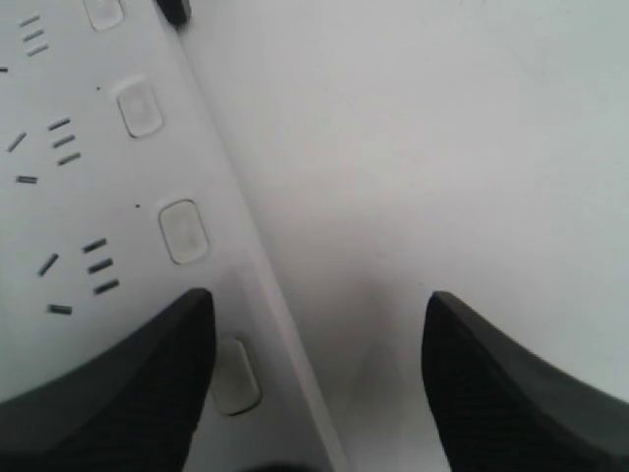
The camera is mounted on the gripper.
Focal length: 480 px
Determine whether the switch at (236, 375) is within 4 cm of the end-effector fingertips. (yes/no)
Yes

